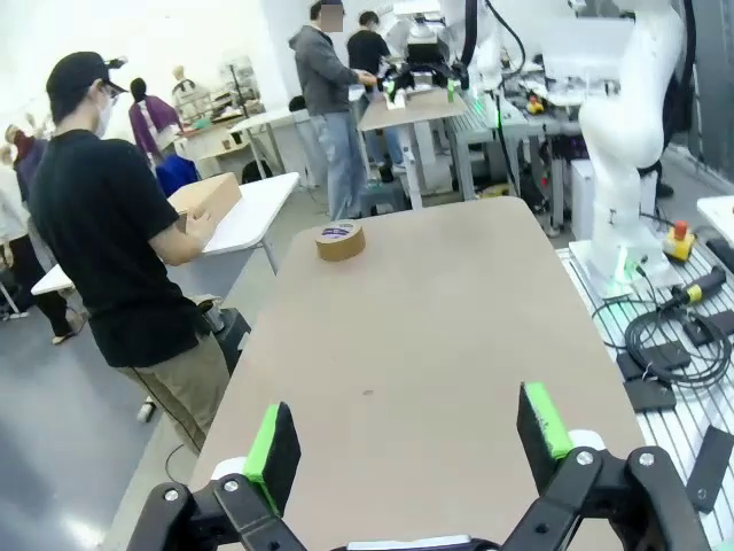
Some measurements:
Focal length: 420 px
Q: Would you say the white side table @ (x=247, y=219) lies more than 0.93m from where the camera is?
A: Yes.
Q: Please report the distance between the lens and the cardboard box @ (x=208, y=195). Report lengths in m.
A: From where the picture was taken, the cardboard box @ (x=208, y=195) is about 1.31m away.
Q: I need the actual distance from the cardboard box @ (x=208, y=195) to the white side table @ (x=247, y=219), not the on-screen one. Report lengths in m.
A: The actual distance between the cardboard box @ (x=208, y=195) and the white side table @ (x=247, y=219) is close to 0.17m.
